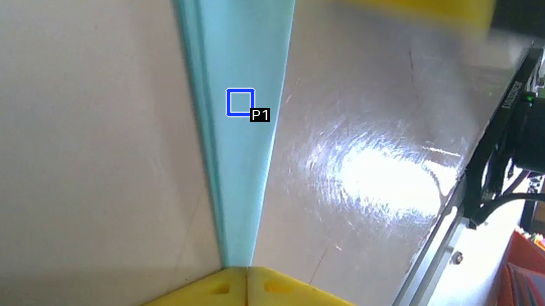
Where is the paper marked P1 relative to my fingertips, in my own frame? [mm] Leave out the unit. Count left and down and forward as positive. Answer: +2, -44, +8
